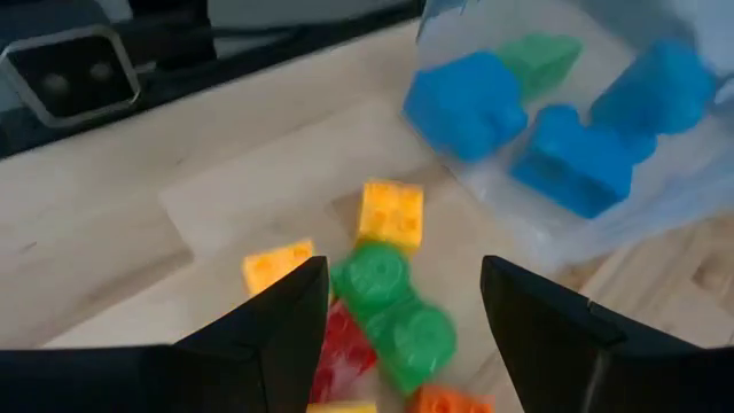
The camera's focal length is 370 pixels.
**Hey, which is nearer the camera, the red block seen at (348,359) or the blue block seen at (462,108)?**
red block

